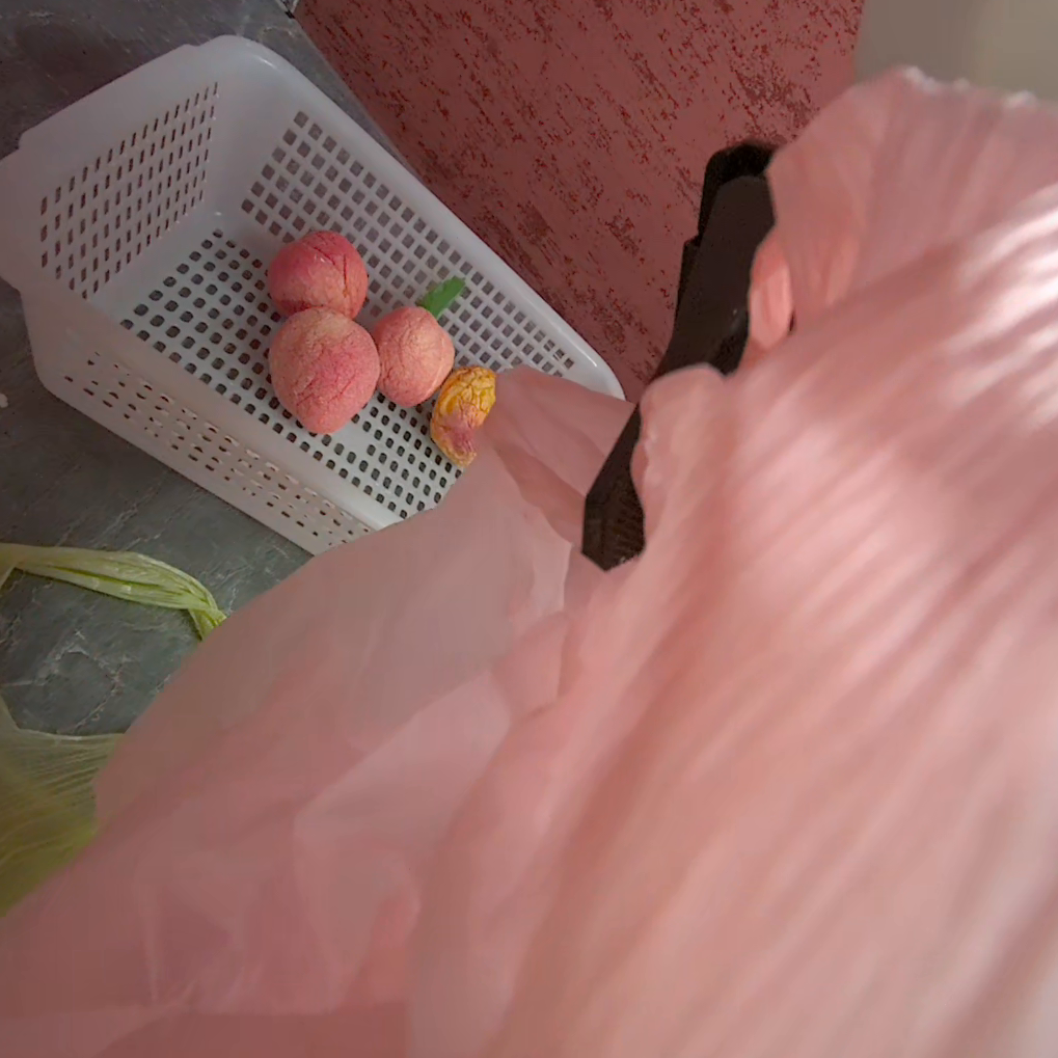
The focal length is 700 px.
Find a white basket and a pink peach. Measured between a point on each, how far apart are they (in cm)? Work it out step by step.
White basket: at (137, 213), depth ≈ 39.2 cm
Pink peach: at (324, 351), depth ≈ 42.2 cm
Gap across the image ≈ 11.4 cm
Depth gap = 42.2 - 39.2 = 3.0 cm
Straight-line distance = √(gap across the image² + depth gap²) = √(11.4² + 3.0²) = 11.8 cm
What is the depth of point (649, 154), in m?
0.69
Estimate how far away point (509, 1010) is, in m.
0.06
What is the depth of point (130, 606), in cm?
34.2
